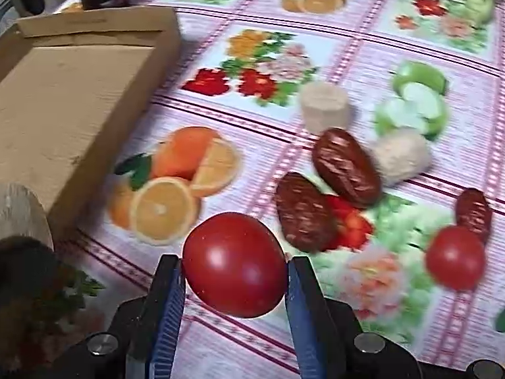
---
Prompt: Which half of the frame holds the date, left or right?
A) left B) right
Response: B)

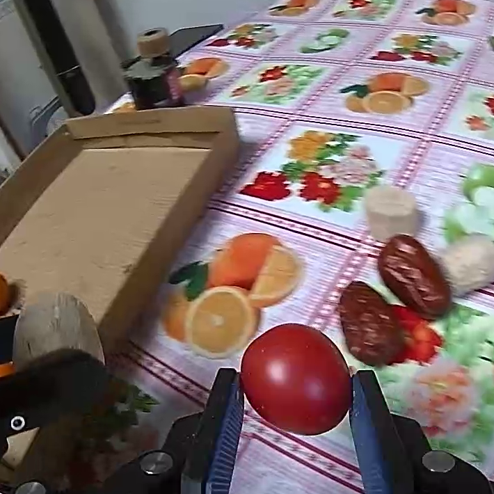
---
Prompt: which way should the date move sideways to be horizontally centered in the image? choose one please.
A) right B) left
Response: B)

